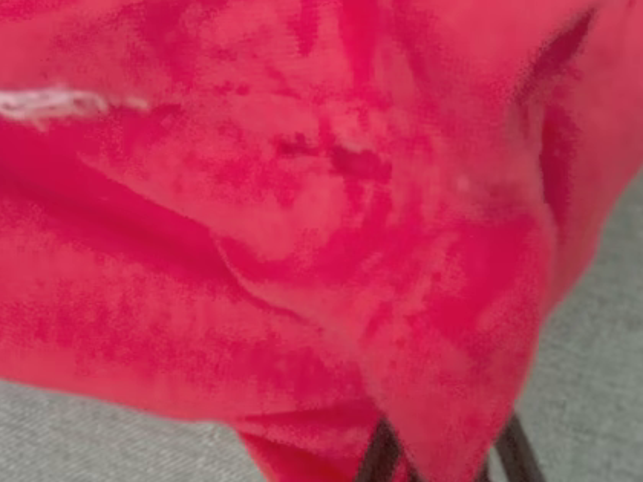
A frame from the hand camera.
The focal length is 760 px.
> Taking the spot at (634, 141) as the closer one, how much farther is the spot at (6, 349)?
It's 0.022 m farther away.
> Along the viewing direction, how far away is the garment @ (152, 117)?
The garment @ (152, 117) sits about 0.133 m away.
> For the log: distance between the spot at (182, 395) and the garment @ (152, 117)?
Best guess: 0.048 m.
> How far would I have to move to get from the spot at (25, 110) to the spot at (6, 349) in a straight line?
The distance is about 0.042 m.
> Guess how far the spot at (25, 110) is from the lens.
Estimated at 0.139 m.
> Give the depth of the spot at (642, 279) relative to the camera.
Somewhere near 0.125 m.
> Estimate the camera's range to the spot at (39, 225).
The depth is 0.142 m.
